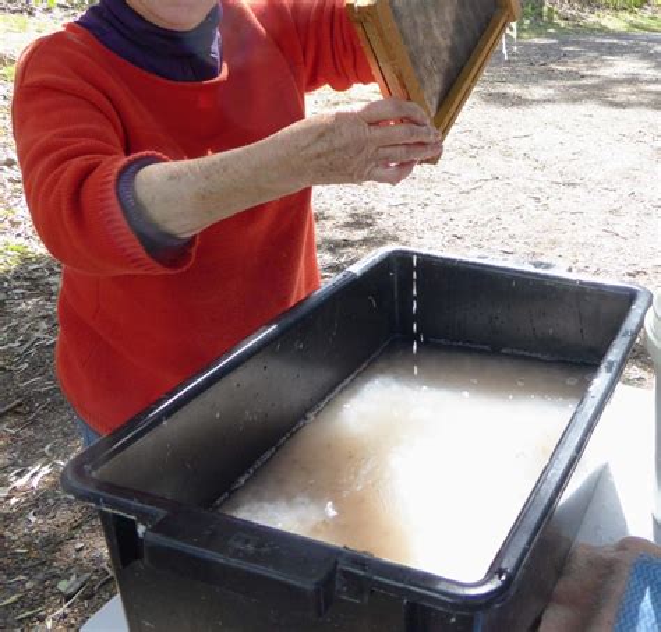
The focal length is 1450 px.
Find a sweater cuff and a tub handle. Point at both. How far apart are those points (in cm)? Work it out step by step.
Sweater cuff: at (144, 225), depth ≈ 145.4 cm
Tub handle: at (243, 560), depth ≈ 128.1 cm
Difference across the image ≈ 32.6 cm
Depth difference = 145.4 - 128.1 = 17.3 cm
Straight-line distance = sqrt(difference across the image^2 + depth difference^2) = sqrt(32.6^2 + 17.3^2) = 36.9 cm
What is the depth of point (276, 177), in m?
1.46
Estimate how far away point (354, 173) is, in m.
1.49
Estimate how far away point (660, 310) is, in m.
1.60
